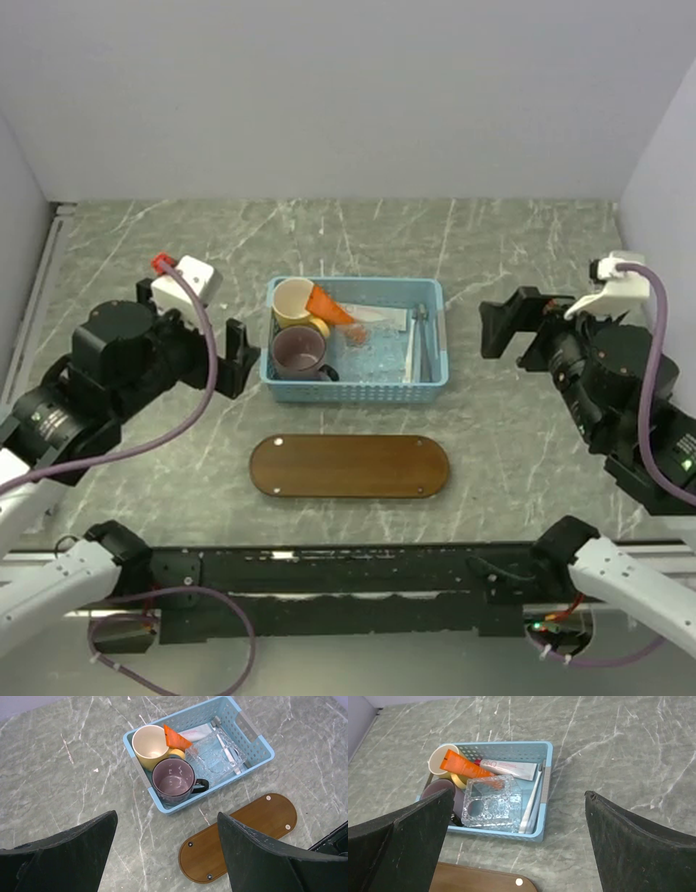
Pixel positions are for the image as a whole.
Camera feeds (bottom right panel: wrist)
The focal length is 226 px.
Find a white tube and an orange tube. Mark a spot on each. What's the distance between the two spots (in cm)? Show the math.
White tube: pixel (509, 768), depth: about 55.8 cm
Orange tube: pixel (462, 765), depth: about 49.5 cm
Gap in the image plane: about 9.9 cm
Depth gap = 55.8 - 49.5 = 6.3 cm
Straight-line distance = sqrt(gap in the image plane^2 + depth gap^2) = sqrt(9.9^2 + 6.3^2) = 11.7 cm
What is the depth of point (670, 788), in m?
0.461
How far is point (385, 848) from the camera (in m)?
0.080
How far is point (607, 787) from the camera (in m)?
0.495
